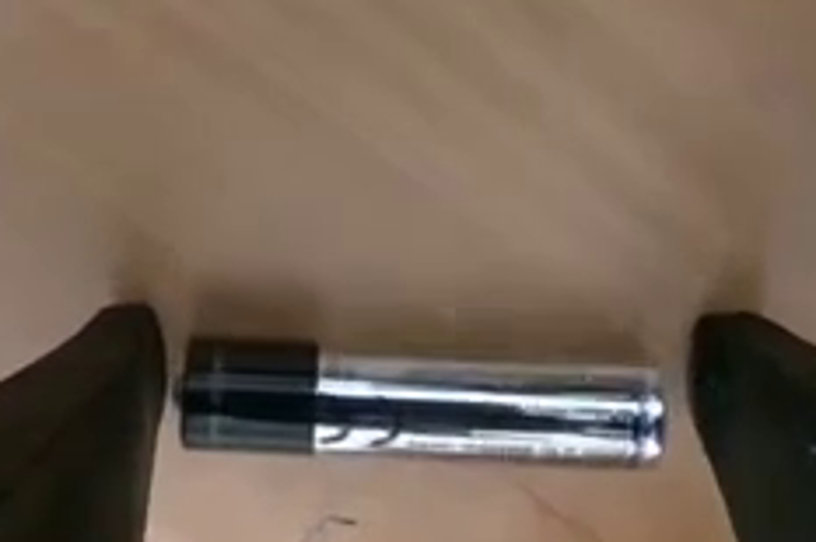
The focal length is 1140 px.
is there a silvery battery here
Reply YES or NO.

YES

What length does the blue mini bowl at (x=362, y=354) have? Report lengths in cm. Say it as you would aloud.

not in frame

